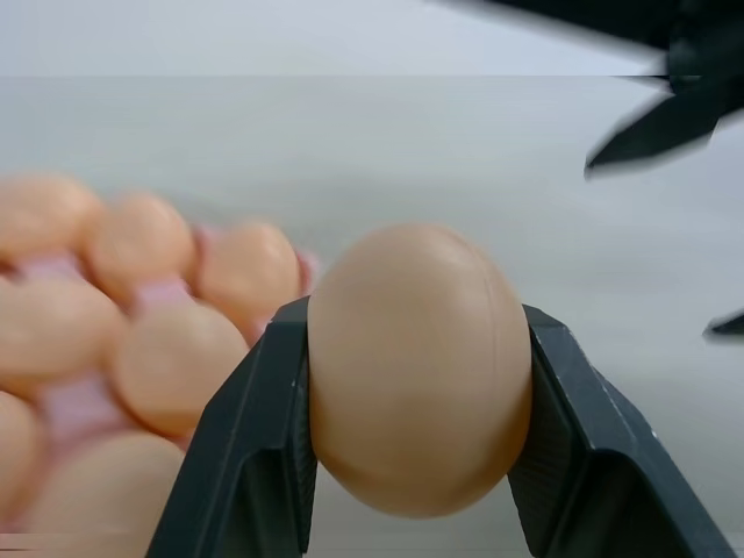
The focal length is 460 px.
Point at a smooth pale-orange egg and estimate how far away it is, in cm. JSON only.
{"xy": [420, 334], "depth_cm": 6.6}
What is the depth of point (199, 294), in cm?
17.1
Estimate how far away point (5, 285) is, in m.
0.147
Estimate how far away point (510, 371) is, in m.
0.066
